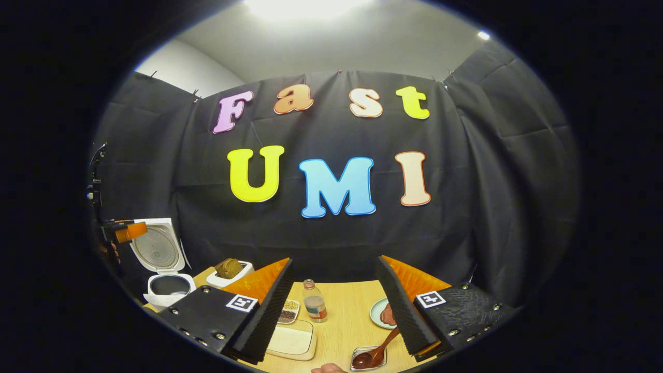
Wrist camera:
The small bottle at <313, 301> sits 36 centimeters from the camera.
The camera depth at the surface at <217, 94> is 73 centimeters.
The surface at <383, 300> has a depth from the camera of 44 centimeters.
